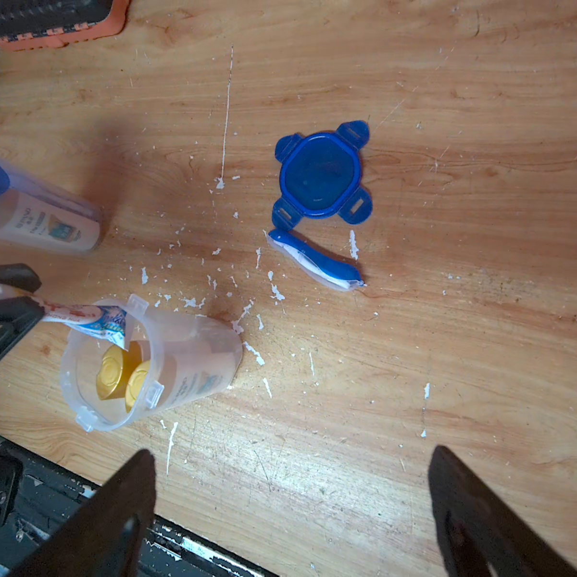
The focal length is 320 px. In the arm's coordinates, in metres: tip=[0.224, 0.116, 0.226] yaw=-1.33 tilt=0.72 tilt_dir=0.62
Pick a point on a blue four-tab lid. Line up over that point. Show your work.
Blue four-tab lid: at (320, 163)
Where the gripper would land: (369, 389)
Offset right in the image: about -0.040 m
Offset up in the image: about 0.211 m
Image right, in the arm's axes = (cos(yaw), sin(yaw)) = (cos(-1.33), sin(-1.33)) = (0.238, -0.971)
Image up, in the arm's axes = (-sin(yaw), cos(yaw)) = (0.971, 0.238)
Move = offset right * image right + offset up * image up = -0.040 * (0.238, -0.971) + 0.211 * (0.971, 0.238) = (0.195, 0.089) m
Target = tip + move = (0.224, 0.116) + (0.195, 0.089) = (0.419, 0.205) m
Length of the move = sqrt(0.195^2 + 0.089^2) = 0.214 m
Lined up before moving (within 0.02 m)? 0.214 >= 0.02, so no
